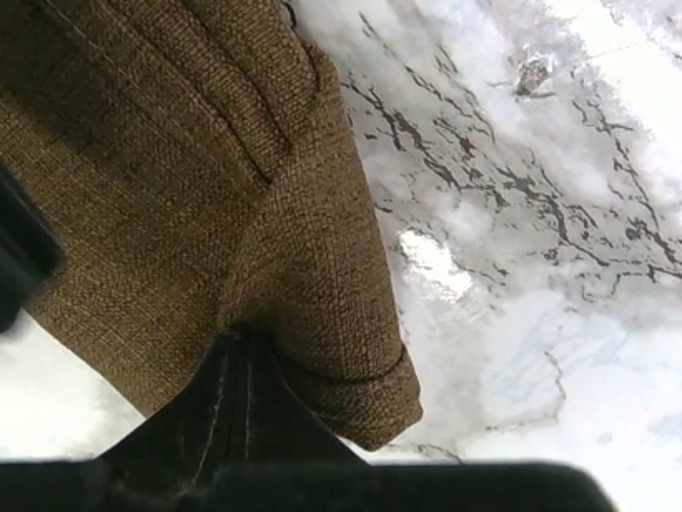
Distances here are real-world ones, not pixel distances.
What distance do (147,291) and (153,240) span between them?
12 mm

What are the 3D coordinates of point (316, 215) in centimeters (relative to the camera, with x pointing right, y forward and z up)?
(-0.5, 12.1, 0.7)

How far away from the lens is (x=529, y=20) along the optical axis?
121 millimetres

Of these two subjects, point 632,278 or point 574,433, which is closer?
point 632,278

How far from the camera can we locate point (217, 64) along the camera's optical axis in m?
0.119

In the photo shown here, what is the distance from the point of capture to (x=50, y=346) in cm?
16.4

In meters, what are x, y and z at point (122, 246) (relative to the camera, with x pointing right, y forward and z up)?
(-0.047, 0.136, 0.002)

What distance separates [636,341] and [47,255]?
5.17 inches

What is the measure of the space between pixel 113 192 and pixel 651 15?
0.346 ft

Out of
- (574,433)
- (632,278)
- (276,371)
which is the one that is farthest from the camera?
(574,433)

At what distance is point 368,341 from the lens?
128mm

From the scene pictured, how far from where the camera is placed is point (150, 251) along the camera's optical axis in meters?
0.137

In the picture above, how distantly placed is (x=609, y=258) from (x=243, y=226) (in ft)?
0.258

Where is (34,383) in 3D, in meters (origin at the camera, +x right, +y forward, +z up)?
(-0.084, 0.171, -0.035)

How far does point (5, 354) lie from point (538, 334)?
0.446ft

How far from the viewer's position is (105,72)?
0.119 metres

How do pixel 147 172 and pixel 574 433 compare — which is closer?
pixel 147 172

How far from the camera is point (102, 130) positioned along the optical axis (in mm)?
124

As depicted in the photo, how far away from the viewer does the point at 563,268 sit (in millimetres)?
148

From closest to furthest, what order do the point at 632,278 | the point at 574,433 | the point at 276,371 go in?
the point at 276,371, the point at 632,278, the point at 574,433

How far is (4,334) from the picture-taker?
0.290 feet

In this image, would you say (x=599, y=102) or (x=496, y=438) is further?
(x=496, y=438)

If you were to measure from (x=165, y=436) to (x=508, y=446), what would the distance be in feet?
0.382
